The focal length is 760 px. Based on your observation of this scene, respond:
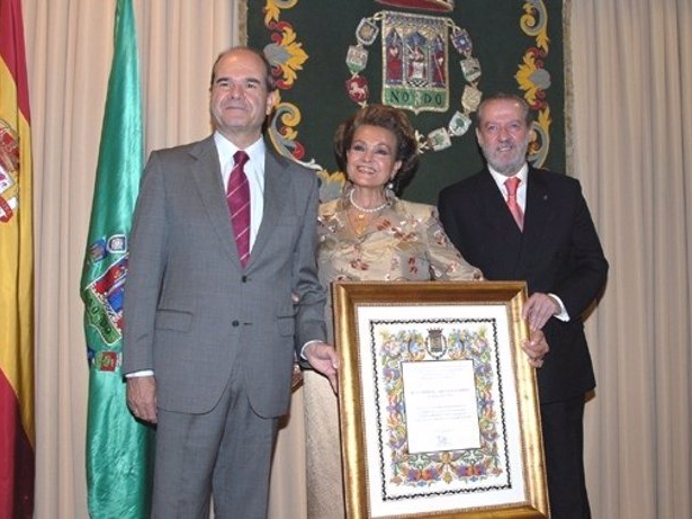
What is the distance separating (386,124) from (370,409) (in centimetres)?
113

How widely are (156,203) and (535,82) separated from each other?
2.33 meters

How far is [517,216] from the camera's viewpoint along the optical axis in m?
2.98

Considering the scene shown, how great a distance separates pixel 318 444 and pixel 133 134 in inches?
55.7

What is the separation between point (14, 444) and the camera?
282 cm

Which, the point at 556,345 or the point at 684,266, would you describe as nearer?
the point at 556,345

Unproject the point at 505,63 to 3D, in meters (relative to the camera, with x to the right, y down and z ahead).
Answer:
(0.82, -1.00, 3.88)

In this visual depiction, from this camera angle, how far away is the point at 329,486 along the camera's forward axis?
2772mm

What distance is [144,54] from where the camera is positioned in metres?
3.37

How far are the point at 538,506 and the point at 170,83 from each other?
2319mm

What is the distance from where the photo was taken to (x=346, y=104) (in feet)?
11.8

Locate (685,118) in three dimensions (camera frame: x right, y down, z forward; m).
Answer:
(1.89, -0.78, 4.20)

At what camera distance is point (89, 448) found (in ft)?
9.42

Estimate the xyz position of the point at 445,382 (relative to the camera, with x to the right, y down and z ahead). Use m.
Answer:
(0.31, 0.38, 2.35)

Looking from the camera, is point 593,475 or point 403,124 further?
point 593,475

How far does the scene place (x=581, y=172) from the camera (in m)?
4.03

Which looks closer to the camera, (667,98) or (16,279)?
(16,279)

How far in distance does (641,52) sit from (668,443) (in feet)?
7.06

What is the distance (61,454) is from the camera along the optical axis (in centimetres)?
316

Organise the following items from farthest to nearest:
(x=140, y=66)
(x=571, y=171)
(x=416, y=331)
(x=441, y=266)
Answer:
1. (x=571, y=171)
2. (x=140, y=66)
3. (x=441, y=266)
4. (x=416, y=331)

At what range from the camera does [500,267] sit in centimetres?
291

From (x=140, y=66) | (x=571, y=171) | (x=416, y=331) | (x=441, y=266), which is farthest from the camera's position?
(x=571, y=171)

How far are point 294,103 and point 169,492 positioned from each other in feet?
6.27
